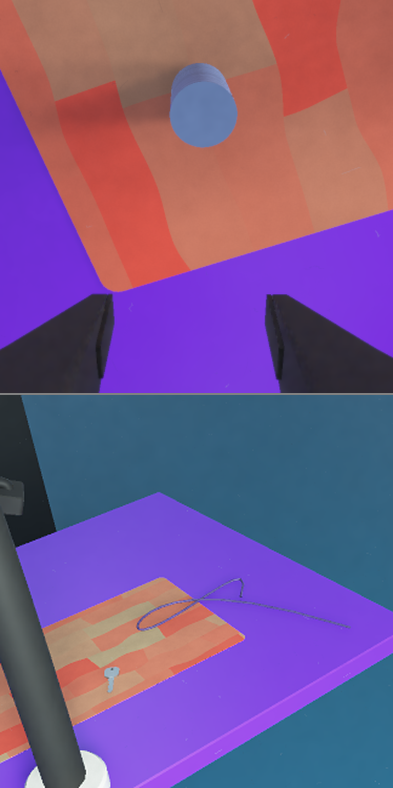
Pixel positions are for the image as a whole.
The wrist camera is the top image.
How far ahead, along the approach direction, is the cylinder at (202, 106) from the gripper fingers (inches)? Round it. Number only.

4

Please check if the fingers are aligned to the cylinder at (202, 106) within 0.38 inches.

No

